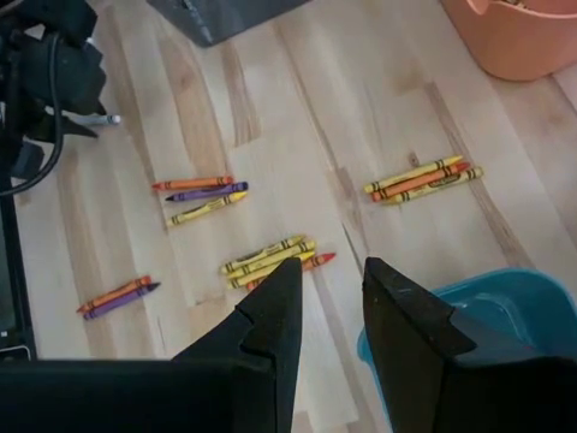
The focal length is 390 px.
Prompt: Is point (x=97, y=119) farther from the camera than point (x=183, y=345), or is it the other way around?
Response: point (x=97, y=119)

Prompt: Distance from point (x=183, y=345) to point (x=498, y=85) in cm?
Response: 39.1

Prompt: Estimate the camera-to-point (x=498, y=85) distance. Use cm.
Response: 35.1

